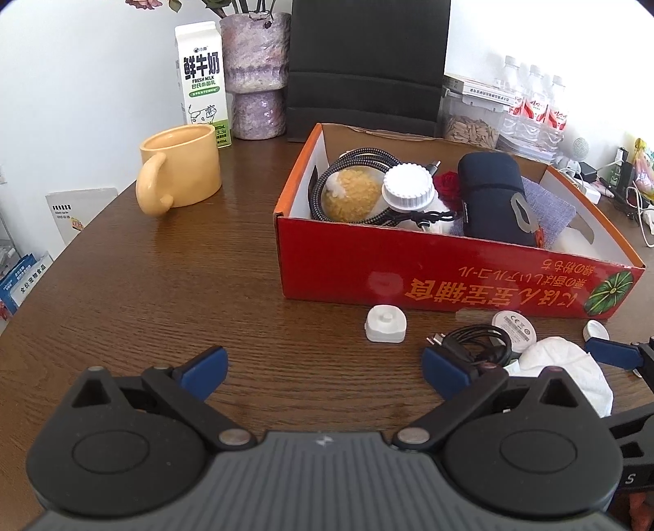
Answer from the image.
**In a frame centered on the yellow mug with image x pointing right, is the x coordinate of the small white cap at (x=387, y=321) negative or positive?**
positive

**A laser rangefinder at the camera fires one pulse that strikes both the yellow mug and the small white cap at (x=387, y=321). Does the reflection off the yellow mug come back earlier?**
no

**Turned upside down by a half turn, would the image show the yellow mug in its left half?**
no

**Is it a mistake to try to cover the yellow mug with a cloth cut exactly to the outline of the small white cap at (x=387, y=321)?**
yes

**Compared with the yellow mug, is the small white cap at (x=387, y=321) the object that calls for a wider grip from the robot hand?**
no

